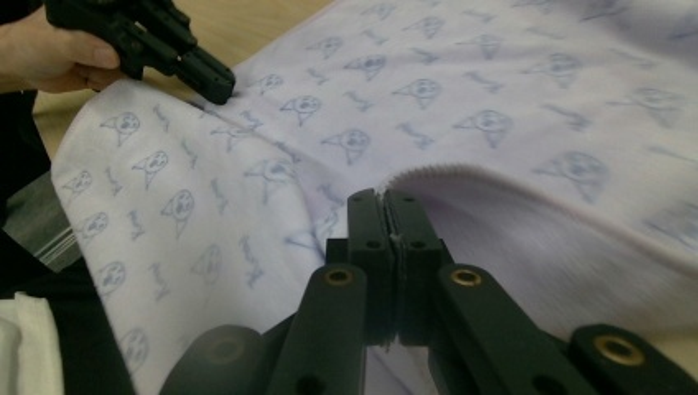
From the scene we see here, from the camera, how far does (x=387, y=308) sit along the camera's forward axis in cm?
8.3

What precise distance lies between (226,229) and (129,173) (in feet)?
0.339

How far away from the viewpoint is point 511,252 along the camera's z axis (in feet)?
0.424

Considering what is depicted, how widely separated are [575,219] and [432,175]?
0.159 feet

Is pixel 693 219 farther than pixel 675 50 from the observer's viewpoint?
No

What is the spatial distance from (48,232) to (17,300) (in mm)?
1273

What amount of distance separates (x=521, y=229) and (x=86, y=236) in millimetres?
248

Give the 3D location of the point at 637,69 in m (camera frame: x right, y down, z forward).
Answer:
(0.168, -0.075, 0.205)

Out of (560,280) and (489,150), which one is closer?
(560,280)

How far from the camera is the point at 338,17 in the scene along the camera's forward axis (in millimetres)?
329

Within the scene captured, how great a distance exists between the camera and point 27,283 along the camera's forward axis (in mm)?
328

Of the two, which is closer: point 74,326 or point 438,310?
point 438,310

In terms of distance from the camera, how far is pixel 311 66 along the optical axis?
0.293m

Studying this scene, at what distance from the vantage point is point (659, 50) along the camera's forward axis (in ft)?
0.678

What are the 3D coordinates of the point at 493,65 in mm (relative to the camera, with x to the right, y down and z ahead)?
(98, -89, 238)

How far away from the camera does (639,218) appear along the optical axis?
149mm

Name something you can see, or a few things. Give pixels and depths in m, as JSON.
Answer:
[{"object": "towel", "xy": [460, 176], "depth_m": 0.130}]

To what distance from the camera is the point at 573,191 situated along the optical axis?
0.551ft
